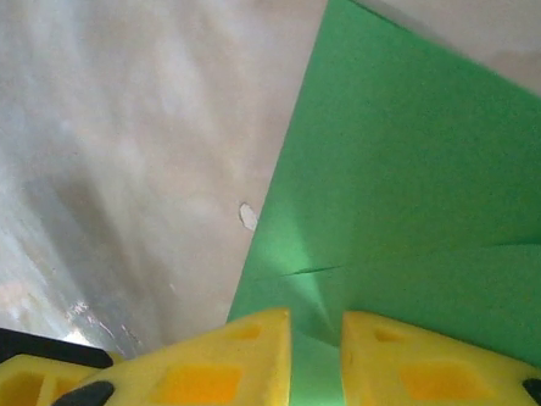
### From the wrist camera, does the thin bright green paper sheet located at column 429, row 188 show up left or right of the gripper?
Right

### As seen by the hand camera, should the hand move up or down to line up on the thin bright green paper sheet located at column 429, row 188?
Up

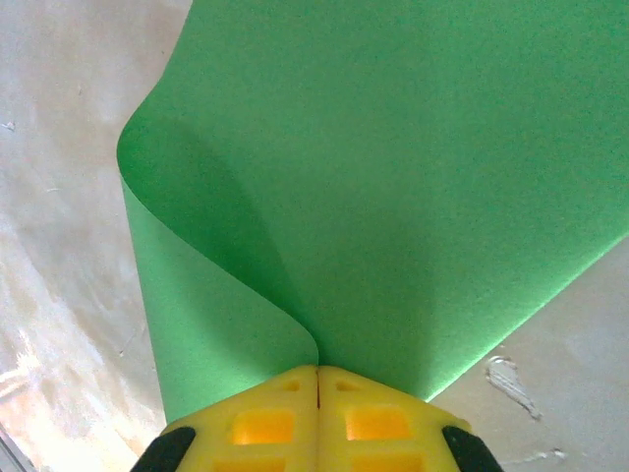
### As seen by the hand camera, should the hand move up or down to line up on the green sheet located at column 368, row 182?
Up

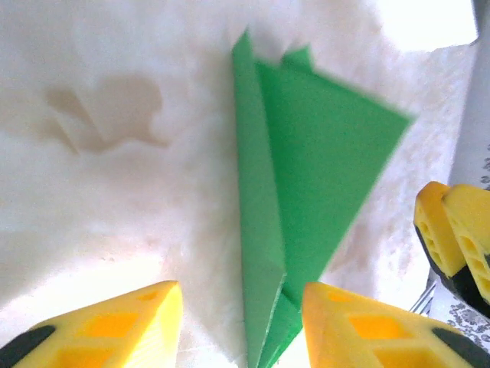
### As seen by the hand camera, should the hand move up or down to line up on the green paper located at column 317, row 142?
Up

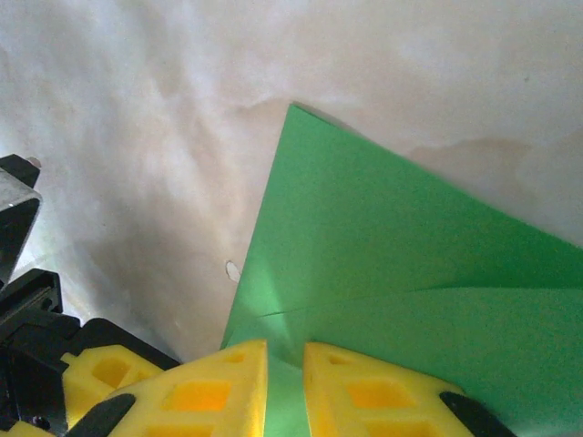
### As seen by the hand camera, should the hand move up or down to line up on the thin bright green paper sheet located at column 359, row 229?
Up

